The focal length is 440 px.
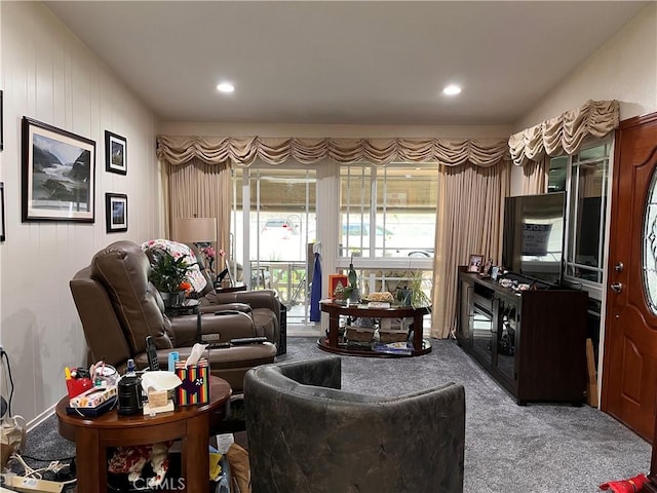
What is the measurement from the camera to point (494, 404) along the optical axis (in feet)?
10.2

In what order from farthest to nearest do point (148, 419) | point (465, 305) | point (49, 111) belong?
point (465, 305)
point (49, 111)
point (148, 419)

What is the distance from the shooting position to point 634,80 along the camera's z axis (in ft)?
8.87

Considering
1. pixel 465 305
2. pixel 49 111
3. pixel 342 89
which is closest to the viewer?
pixel 49 111

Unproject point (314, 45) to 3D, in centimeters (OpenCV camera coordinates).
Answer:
(-9, -137, 303)

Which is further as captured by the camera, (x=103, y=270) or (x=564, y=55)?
(x=564, y=55)

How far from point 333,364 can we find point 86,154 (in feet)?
7.92

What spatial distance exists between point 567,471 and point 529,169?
2.79 m

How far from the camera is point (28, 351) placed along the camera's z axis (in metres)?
2.55

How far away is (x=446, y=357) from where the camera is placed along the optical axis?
167 inches

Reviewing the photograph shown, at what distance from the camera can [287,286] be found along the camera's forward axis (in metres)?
5.19

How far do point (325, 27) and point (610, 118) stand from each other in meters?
1.90

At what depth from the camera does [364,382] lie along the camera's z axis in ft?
11.6

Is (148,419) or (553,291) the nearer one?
(148,419)

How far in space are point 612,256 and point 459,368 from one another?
63.4 inches

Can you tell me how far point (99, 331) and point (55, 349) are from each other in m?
0.97

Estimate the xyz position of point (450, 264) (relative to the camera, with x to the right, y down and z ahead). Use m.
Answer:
(1.34, 0.20, 4.89)

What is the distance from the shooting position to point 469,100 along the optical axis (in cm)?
406

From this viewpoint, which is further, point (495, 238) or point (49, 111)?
point (495, 238)

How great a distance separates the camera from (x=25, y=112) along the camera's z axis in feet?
8.23

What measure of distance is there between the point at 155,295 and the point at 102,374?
0.91 metres

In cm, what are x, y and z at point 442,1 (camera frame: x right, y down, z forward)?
(63, -136, 246)

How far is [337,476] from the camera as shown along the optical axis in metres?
1.37
